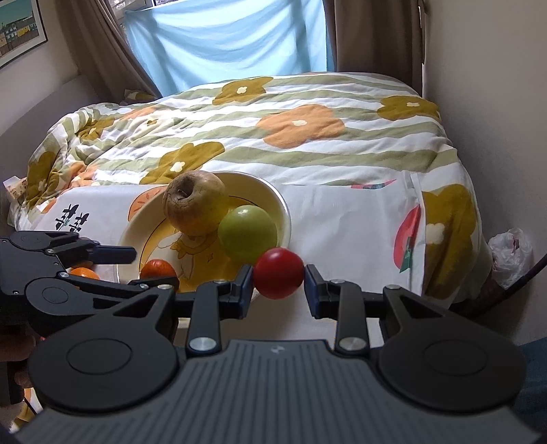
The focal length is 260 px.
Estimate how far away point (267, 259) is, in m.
0.138
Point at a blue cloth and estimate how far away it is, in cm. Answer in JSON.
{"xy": [188, 43], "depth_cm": 131.5}
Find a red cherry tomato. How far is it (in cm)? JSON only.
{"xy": [278, 276], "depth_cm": 13.2}
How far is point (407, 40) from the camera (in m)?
0.969
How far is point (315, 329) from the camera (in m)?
0.198
